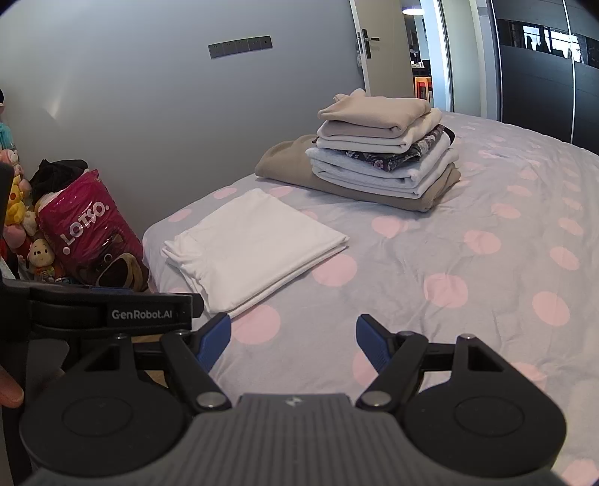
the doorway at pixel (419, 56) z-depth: 283.4 cm.
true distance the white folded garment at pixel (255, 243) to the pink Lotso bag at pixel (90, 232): 95.5 cm.
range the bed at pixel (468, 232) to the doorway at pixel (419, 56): 381.6 cm.
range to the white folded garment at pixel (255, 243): 50.2 cm.
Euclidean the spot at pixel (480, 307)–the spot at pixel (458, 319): 4.3 cm.
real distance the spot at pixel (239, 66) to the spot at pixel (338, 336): 158.0 cm.
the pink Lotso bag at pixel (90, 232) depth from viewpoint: 97.8 cm.
